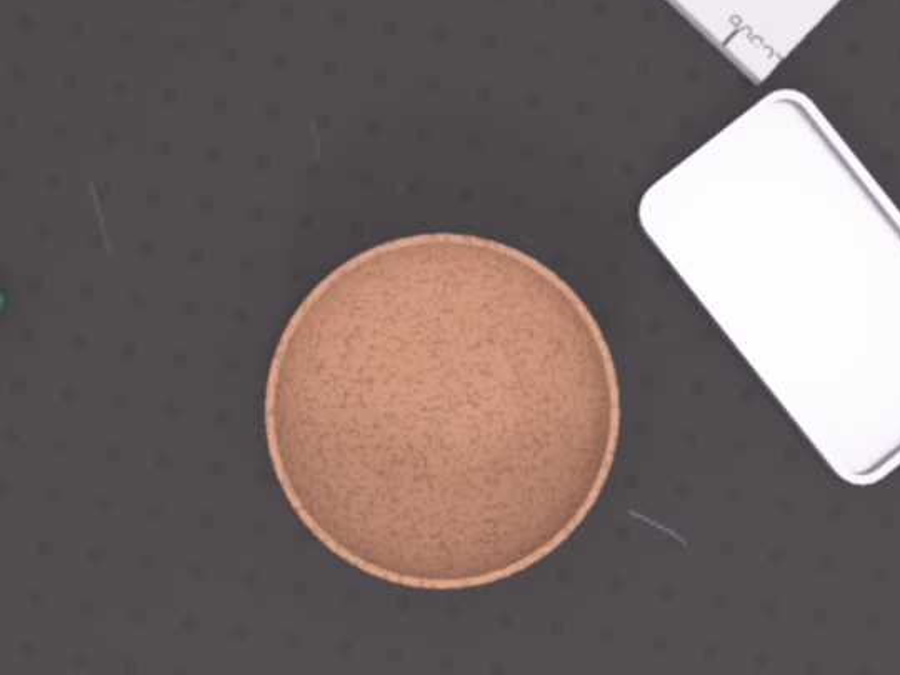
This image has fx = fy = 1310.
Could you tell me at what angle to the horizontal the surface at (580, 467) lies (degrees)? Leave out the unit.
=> 59
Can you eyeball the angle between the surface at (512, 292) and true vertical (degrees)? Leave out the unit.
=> 44
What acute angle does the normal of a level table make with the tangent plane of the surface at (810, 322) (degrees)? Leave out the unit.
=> 90
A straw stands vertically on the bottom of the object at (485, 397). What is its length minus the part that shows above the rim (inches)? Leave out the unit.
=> 1.3
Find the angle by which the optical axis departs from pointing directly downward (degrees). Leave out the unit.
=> 4
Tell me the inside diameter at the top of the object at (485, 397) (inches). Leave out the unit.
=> 3.8
